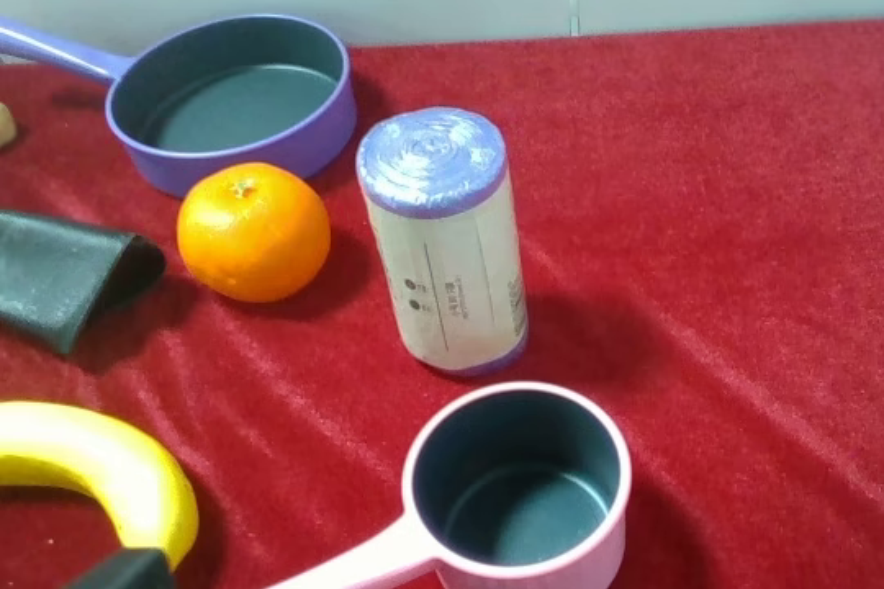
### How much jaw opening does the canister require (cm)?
roughly 6.0 centimeters

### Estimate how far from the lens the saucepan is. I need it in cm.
roughly 42.3 centimeters

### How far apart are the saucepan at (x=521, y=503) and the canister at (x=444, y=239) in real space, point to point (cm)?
roughly 11.7 centimeters

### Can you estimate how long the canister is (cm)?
roughly 12.1 centimeters

